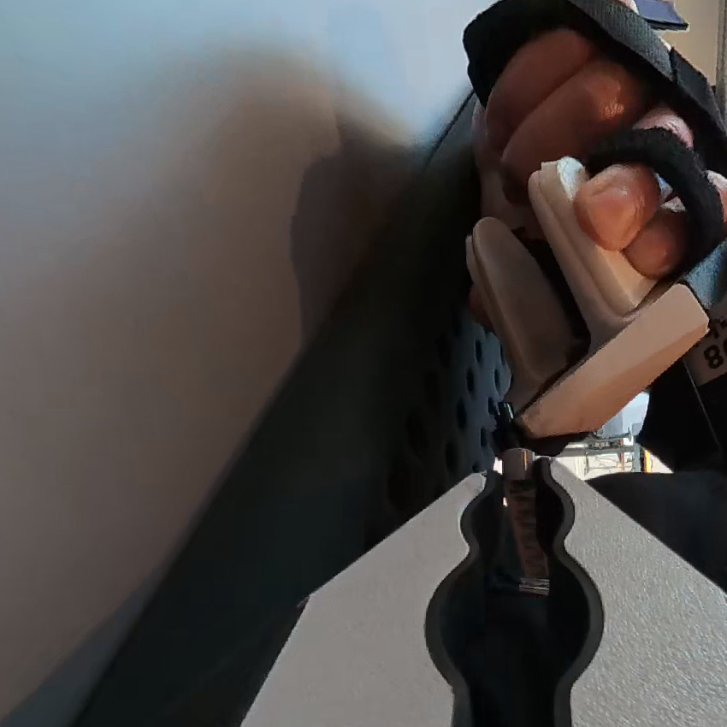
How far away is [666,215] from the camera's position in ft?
0.605

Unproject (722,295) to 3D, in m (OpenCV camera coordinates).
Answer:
(0.096, -0.019, 0.177)

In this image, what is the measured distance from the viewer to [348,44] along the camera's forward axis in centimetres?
23.3

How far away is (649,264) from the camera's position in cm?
18.0

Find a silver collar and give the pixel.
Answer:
(526, 539)

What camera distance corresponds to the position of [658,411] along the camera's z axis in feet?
1.351

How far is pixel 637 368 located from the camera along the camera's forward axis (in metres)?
0.163

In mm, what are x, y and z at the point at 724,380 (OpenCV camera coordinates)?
(146, 4, 260)

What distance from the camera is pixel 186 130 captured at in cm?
14.6

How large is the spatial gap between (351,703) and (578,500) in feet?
0.179

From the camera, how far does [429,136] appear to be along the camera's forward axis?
31.5 cm

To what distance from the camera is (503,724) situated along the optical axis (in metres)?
0.240
